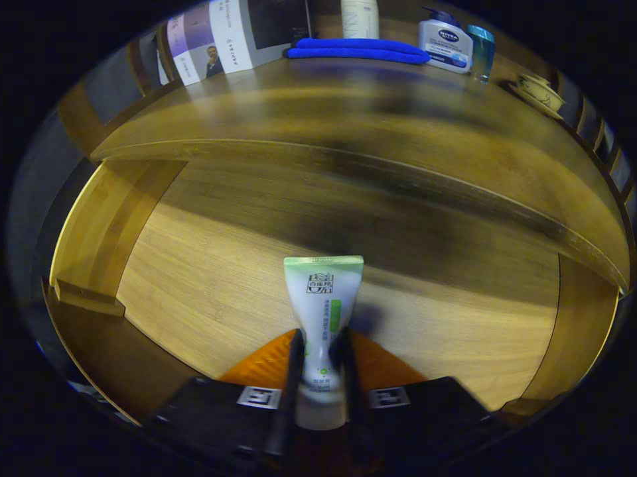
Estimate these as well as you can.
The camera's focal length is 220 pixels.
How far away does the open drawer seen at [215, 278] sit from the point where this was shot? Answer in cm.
17.1 cm
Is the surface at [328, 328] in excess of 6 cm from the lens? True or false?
True
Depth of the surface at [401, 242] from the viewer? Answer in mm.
172 mm
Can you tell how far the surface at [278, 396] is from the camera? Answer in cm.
6.1 cm
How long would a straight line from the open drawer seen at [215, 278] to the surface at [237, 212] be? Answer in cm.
7.2 cm
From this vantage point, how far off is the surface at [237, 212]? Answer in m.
0.195 m
